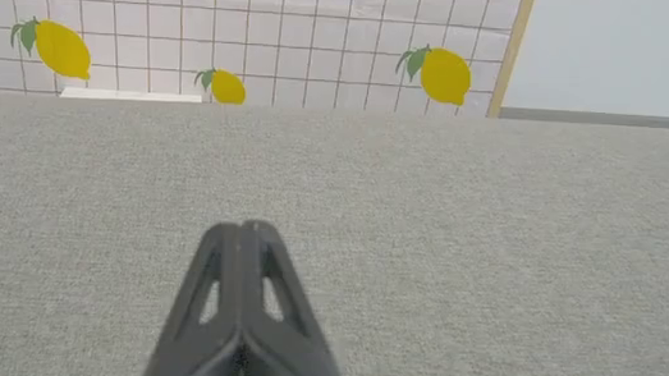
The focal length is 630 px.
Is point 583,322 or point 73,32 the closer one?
point 583,322

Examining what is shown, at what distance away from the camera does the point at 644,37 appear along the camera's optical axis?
3.977ft

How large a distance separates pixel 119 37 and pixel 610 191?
0.723 m

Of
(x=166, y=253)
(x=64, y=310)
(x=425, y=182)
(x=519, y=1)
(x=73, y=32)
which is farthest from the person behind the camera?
(x=519, y=1)

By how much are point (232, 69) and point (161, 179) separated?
0.637 metres

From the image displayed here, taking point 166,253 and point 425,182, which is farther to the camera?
point 425,182

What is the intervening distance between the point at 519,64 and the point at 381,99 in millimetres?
325

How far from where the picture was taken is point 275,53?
94.8 cm

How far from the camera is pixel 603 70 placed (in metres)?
1.238

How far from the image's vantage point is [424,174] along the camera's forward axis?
39.2 centimetres

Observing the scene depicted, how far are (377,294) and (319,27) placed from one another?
71.0cm

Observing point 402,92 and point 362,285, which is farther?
point 402,92

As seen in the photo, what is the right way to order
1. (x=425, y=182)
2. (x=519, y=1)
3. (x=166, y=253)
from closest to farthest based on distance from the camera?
1. (x=166, y=253)
2. (x=425, y=182)
3. (x=519, y=1)

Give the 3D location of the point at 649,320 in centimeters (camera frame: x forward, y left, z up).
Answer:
(30.6, -13.9, -6.0)

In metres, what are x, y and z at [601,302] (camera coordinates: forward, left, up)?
(0.310, -0.121, -0.053)

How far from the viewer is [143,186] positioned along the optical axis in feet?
1.102

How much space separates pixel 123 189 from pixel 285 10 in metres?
0.644

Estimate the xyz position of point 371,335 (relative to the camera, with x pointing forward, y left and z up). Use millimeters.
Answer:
(266, -15, -61)

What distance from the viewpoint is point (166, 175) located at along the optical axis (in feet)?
1.146

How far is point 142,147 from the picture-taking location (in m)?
0.374

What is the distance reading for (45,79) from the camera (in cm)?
91.4

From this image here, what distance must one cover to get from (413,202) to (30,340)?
214 mm

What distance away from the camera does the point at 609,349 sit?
11.20 inches
